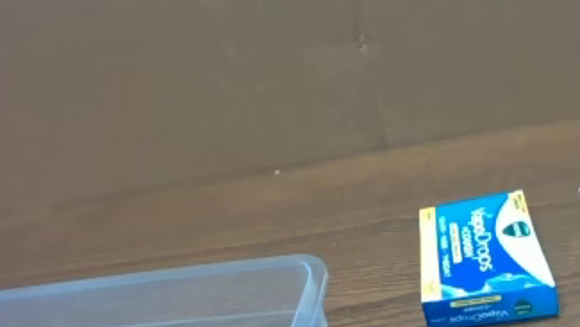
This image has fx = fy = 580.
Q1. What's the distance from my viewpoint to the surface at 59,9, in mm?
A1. Roughly 662 millimetres from the viewpoint.

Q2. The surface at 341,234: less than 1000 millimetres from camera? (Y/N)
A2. Y

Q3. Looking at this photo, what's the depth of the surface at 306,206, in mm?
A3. Approximately 576 millimetres.

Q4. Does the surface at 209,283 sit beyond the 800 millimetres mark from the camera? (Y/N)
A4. N

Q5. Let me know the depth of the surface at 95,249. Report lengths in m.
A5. Looks like 0.631 metres.

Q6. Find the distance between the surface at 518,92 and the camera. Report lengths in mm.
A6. The surface at 518,92 sits about 569 millimetres away.

